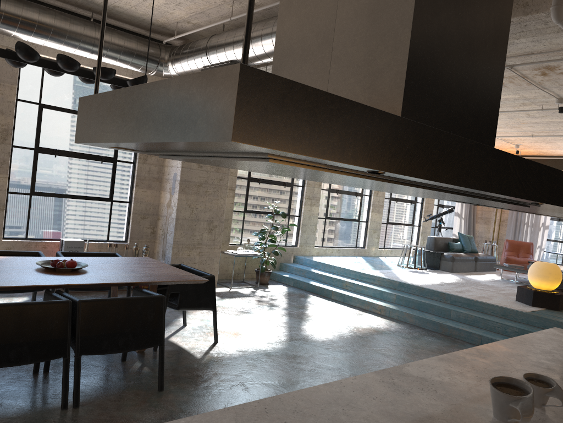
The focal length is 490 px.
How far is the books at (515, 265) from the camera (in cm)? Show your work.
Endpoints: (503, 264), (524, 267)
True size ≈ 44.0 cm
Size in the image = √((524 - 503)² + (267 - 264)²) = 21 px
Distance = focal length · true size / size in the image = 490 · 44.0 / 21 = 1026.7 cm
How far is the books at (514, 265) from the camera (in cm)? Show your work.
Endpoints: (503, 264), (524, 266)
True size ≈ 43.2 cm
Size in the image = √((524 - 503)² + (266 - 264)²) = 21 px
Distance = focal length · true size / size in the image = 490 · 43.2 / 21 = 1008.0 cm
